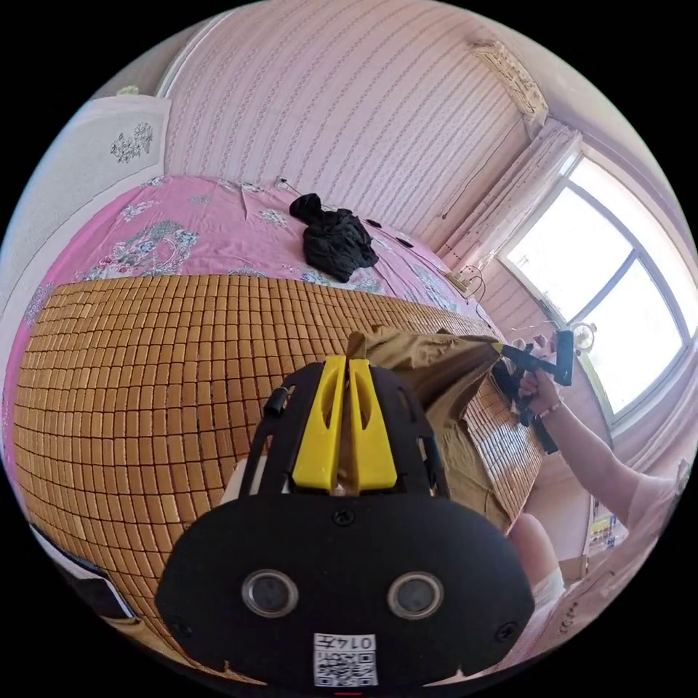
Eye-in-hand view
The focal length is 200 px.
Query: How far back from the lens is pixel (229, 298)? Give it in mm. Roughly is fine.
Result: 379
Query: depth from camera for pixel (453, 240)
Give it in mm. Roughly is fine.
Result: 1664
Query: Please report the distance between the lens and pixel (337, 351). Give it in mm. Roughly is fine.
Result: 435
